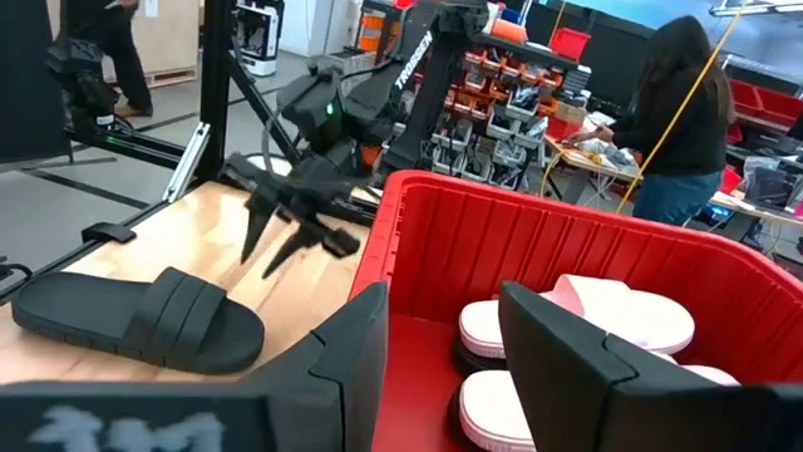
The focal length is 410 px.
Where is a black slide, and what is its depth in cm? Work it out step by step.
Location: (168, 322)
Edge pixels: (28, 282), (262, 341)
Apparent span = sqrt((262 - 28)^2 + (341 - 282)^2) = 241 px
Physical span ≈ 24.7 cm
Distance = focal length * physical span / apparent span = 410 * 24.7 / 241 = 42.0 cm
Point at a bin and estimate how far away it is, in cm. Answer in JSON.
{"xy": [467, 236], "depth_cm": 51.6}
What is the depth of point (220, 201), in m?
0.698
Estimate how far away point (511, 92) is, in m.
2.160
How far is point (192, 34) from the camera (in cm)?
384.4
